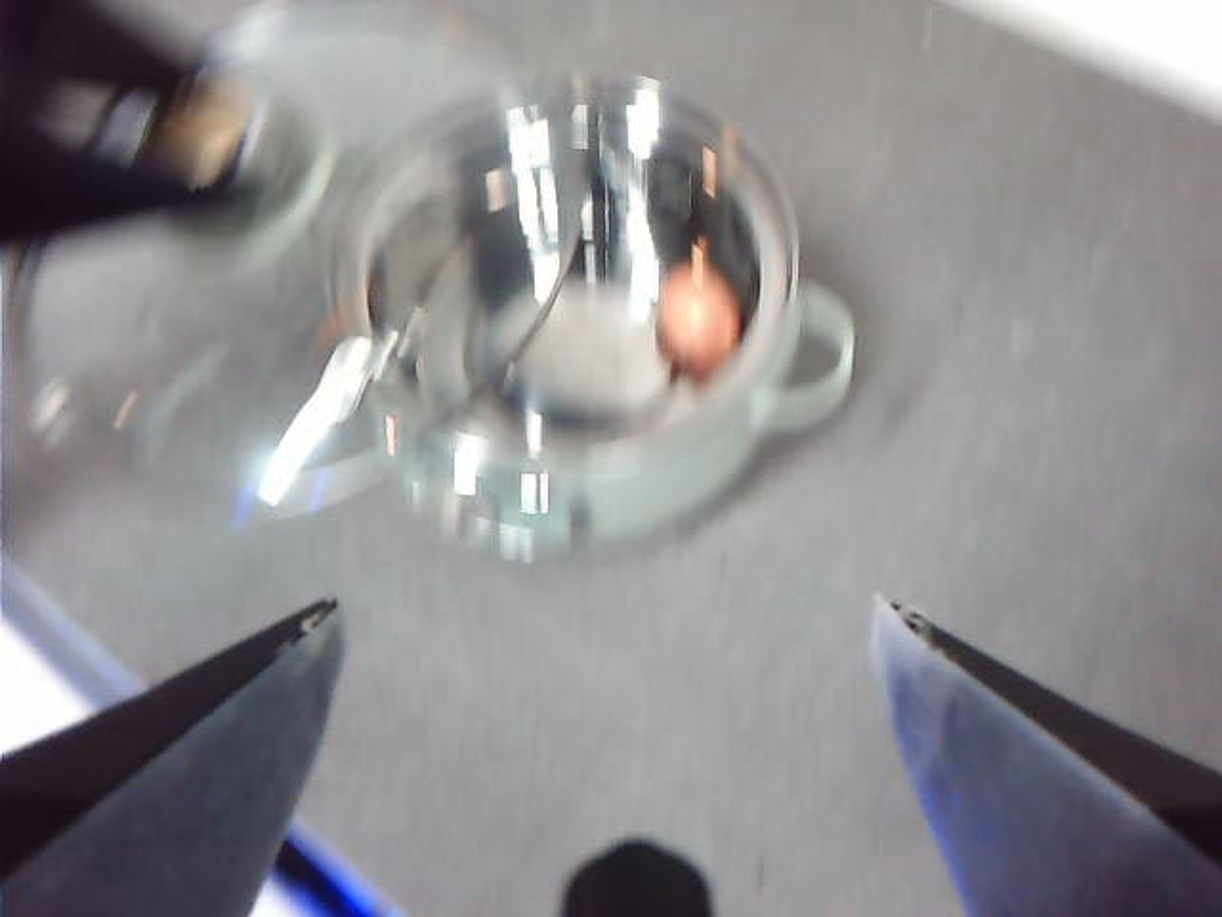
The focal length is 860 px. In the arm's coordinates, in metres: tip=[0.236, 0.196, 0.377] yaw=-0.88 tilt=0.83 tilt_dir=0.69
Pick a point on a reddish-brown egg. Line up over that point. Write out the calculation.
Reddish-brown egg: pixel (695, 314)
Spot straight below the gripper: (618, 809)
Offset right in the image ≈ 0.040 m
Offset up in the image ≈ 0.255 m
Image right, in the arm's axes = (cos(yaw), sin(yaw)) = (cos(-0.88), sin(-0.88)) = (0.637, -0.771)
Image up, in the arm's axes = (-sin(yaw), cos(yaw)) = (0.771, 0.637)
Move = offset right * image right + offset up * image up = 0.040 * (0.637, -0.771) + 0.255 * (0.771, 0.637) = (0.222, 0.132) m
New position = tip + move = (0.236, 0.196) + (0.222, 0.132) = (0.458, 0.328) m
Length of the move = sqrt(0.222^2 + 0.132^2) = 0.258 m
Already lined up (within 0.02 m)? 0.258 >= 0.02, so no
